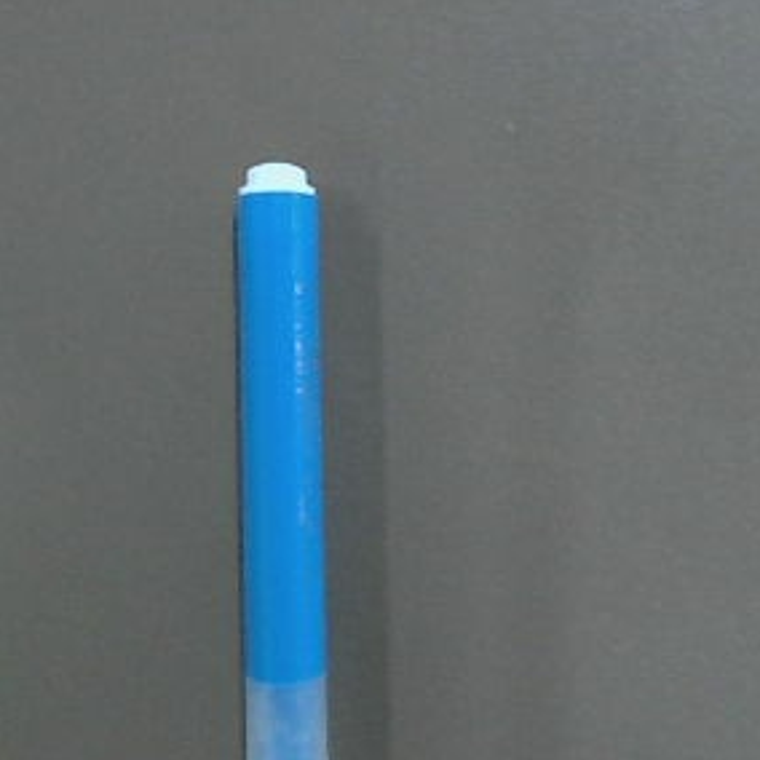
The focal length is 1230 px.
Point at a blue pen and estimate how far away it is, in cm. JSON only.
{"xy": [279, 199], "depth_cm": 24.0}
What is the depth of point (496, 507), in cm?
24.4
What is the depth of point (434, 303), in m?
0.249
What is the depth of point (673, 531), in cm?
24.2
